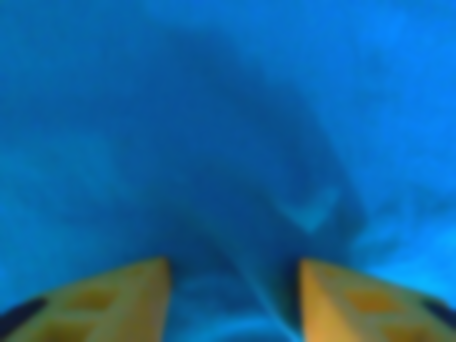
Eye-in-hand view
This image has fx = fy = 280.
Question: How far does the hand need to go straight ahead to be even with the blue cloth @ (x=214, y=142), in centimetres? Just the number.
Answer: 1.0

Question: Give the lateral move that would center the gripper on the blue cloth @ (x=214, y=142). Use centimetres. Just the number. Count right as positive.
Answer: -0.5

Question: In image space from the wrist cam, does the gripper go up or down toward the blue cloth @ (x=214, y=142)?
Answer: up

